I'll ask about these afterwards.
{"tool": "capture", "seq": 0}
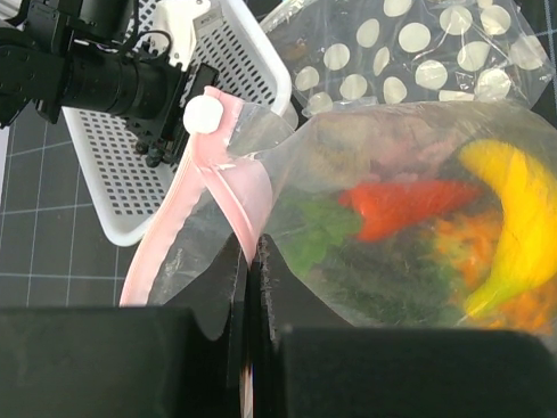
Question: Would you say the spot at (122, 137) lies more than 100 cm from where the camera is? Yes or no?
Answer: no

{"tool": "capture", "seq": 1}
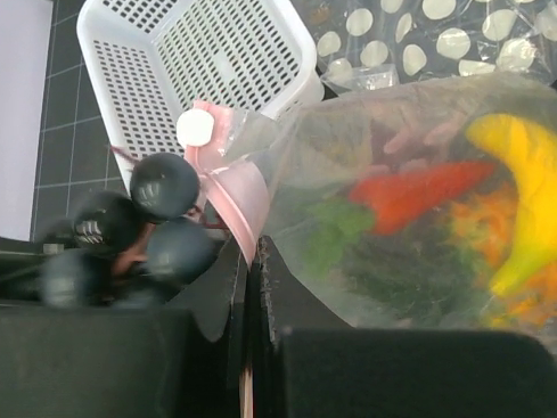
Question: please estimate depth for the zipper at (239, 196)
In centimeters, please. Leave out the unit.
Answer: 13.8

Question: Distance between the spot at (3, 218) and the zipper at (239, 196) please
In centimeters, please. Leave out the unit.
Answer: 86.4

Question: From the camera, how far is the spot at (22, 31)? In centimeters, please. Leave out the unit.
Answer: 85.1

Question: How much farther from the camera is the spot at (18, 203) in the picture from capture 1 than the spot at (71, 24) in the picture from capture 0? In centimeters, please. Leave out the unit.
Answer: 52.8

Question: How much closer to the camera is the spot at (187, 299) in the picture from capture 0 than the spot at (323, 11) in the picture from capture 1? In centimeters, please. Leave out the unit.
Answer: 41.0

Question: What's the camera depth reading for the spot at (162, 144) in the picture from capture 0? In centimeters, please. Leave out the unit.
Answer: 44.2

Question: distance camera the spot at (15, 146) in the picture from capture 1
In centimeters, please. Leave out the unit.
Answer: 84.1

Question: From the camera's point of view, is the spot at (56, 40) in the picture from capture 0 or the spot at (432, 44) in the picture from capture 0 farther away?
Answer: spot at (432, 44) in the picture from capture 0

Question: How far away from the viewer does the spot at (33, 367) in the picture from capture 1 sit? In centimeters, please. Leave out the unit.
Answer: 3.1

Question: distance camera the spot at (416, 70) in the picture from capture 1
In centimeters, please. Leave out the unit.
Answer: 42.2

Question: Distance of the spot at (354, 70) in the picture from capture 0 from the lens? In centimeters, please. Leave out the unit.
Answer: 46.5

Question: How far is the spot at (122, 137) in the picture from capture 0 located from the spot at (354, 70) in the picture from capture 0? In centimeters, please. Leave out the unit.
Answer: 30.9

